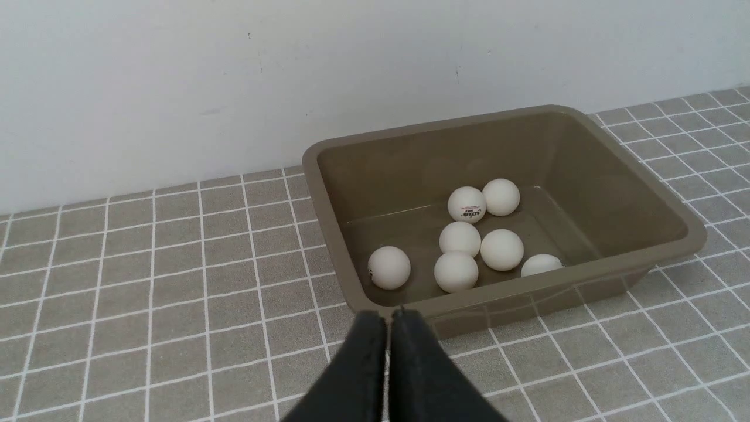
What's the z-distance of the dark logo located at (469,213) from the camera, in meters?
The camera is 0.547 meters from the dark logo located at (469,213).
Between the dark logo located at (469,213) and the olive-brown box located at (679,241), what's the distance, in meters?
I'd say 0.195 meters.
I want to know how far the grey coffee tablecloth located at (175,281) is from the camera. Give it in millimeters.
Looks like 496 millimeters.
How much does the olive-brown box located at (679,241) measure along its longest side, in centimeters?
Roughly 29.9 centimeters at its longest.
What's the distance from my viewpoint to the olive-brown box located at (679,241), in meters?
About 0.414 meters from the camera.
